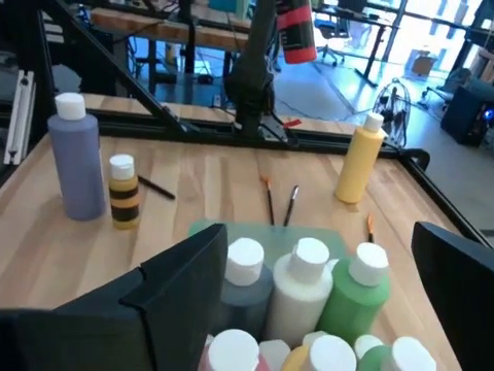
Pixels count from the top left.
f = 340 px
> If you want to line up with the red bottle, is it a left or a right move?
Left.
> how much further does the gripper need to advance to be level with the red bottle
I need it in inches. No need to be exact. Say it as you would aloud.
Ten inches.
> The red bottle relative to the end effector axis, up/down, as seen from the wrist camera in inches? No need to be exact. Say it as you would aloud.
Three inches up.
